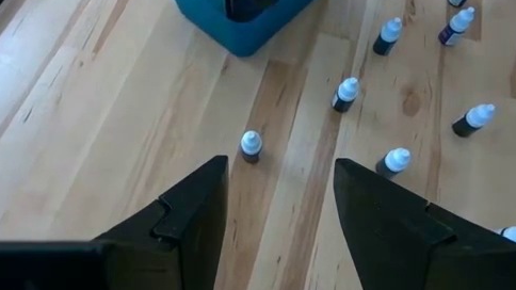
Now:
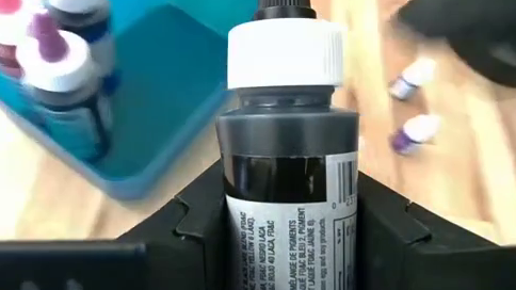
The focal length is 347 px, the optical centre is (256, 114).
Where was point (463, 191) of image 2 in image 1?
[499, 77]
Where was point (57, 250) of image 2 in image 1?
on the gripper
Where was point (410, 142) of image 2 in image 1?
[454, 33]
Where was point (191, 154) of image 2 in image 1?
[282, 34]
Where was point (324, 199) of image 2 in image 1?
moved
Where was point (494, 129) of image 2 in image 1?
out of view
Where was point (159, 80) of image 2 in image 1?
out of view
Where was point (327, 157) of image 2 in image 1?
moved
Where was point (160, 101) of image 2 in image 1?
hidden
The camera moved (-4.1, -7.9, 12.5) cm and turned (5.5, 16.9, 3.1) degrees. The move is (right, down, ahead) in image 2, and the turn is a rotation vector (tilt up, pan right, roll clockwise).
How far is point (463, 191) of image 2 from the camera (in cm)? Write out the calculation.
Match in image 1: (499, 77)
Lens distortion: small
Without the rotation = (499, 77) rotated by (-5.5, -16.9, -3.1) degrees = (367, 105)
Parallax in x = 367 - 463 = -96 px
Pixels from centre = 367 - 256 = 111 px
Depth = (focal length * move right - pixels from centre * move ahead) / parallax = (347 * (-4.1) - 111 * 12.5) / (-96) = (-1422.7 - 1387.5) / (-96) = -2810.2 / (-96) = 29.3 cm
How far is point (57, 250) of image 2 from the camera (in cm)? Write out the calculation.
Match in image 1: it moves with the camera, so can't triangulate
Depth by eye: about 3.5 cm
